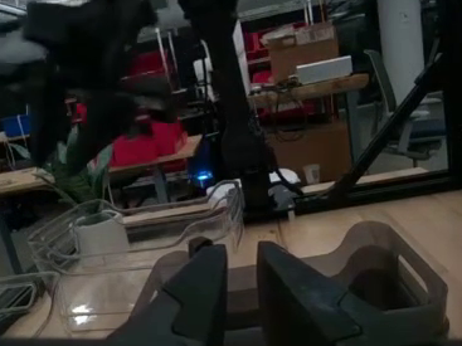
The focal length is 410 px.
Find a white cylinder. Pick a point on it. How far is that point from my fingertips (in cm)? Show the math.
Where the fingertips would meet: at (248, 264), depth: about 11.0 cm
White cylinder: at (399, 45), depth: about 419.2 cm
Ahead = object depth - fingertip depth = 419.2 - 11.0 = 408.2 cm
Right of the fingertips: about 194.6 cm
Down from the fingertips: about -154.0 cm
Straight-line distance = sqrt(ahead^2 + right^2 + down^2) = sqrt(408.2^2 + 194.6^2 + (-154.0)^2) = 477.7 cm
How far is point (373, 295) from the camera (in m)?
0.349
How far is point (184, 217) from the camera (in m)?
0.843
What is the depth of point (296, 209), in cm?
77.7
